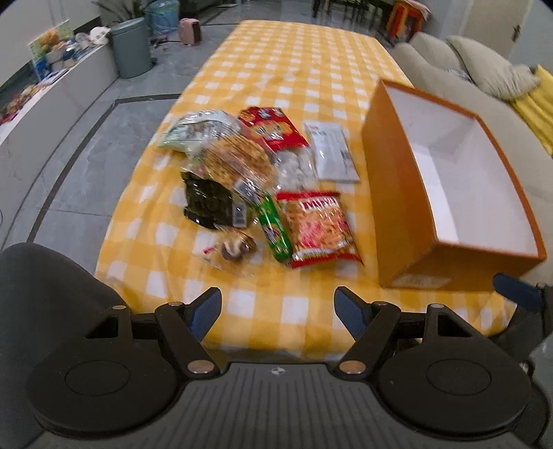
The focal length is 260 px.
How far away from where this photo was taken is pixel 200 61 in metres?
1.398

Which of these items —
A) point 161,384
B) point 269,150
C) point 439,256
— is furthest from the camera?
point 269,150

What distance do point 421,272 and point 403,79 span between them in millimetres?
662

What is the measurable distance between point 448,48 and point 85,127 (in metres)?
1.910

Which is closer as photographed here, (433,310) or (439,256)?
(433,310)

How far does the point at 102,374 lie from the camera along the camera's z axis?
4.8 centimetres

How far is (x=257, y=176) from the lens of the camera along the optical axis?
31.1 cm

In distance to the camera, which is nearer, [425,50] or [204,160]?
[204,160]

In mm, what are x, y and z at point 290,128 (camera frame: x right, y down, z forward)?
(21, -158, 377)

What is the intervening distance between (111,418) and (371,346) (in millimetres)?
72

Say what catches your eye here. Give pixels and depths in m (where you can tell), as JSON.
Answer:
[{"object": "white packet", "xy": [334, 151], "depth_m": 0.376}, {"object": "small wrapped pastry", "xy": [235, 247], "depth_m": 0.263}, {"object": "red noodle-snack bag", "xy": [316, 228], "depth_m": 0.279}, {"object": "grey bin", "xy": [131, 48], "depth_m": 1.129}, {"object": "beige sofa", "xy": [484, 78]}, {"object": "dark seaweed pack", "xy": [205, 200], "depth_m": 0.288}]

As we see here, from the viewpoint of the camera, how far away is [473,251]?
0.617ft

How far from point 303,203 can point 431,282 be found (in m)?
0.176

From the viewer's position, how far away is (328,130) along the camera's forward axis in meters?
0.406

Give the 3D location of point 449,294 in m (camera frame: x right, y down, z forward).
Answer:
(0.227, 0.083, 0.278)

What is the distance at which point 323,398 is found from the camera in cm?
4.9

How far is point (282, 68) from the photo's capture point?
54.2 cm

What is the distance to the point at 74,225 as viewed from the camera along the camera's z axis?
0.731 m
